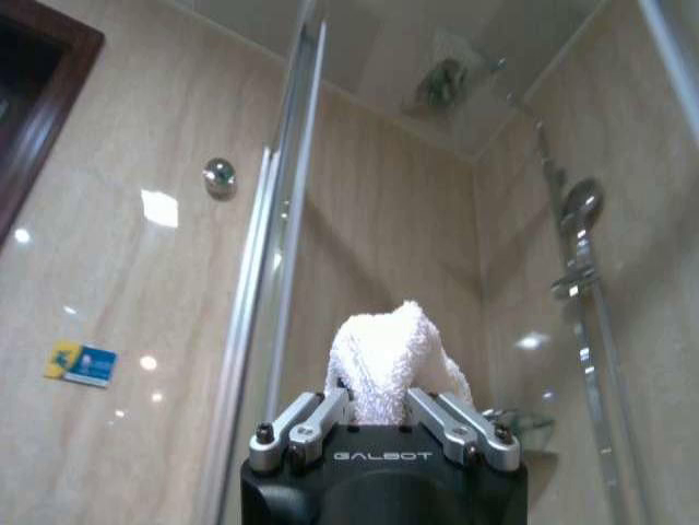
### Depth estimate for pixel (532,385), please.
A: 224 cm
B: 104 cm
B: 104 cm

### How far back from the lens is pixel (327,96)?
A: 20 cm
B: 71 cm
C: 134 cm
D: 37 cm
C: 134 cm

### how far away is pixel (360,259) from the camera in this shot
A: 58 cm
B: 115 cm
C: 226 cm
B: 115 cm

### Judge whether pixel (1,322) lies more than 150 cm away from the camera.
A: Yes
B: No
B: No

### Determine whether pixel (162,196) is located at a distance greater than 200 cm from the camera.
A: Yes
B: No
B: No

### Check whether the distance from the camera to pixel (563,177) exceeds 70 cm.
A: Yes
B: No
A: Yes

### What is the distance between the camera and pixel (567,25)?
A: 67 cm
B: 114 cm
B: 114 cm

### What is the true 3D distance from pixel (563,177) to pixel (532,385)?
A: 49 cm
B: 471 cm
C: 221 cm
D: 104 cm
A: 49 cm

